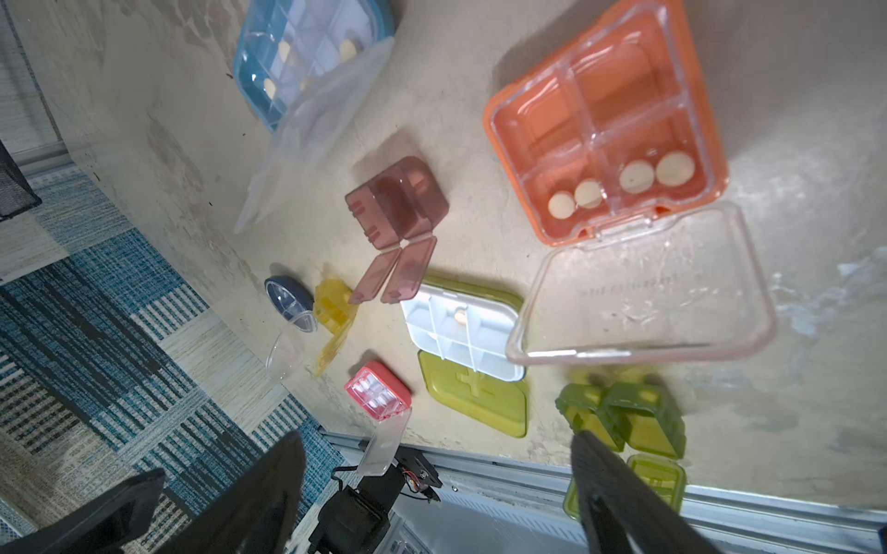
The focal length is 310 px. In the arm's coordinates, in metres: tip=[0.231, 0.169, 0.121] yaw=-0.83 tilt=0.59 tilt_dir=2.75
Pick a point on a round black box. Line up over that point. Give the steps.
Round black box: pixel (285, 295)
Going straight down, the gripper lands at: (548, 251)
Offset right in the image ≈ -0.258 m
Offset up in the image ≈ -0.144 m
Image right, in the arm's axes = (cos(yaw), sin(yaw)) = (cos(-0.83), sin(-0.83)) = (0.675, -0.738)
Image up, in the arm's axes = (-sin(yaw), cos(yaw)) = (0.738, 0.675)
Move = offset right × image right + offset up × image up = -0.258 × (0.675, -0.738) + (-0.144) × (0.738, 0.675) = (-0.280, 0.093) m
New position = tip + move = (0.231, 0.169) + (-0.280, 0.093) = (-0.049, 0.262) m
Length of the move = √((-0.280)² + 0.093²) = 0.295 m
Lined up already (within 0.02 m)? 0.295 ≥ 0.02, so no
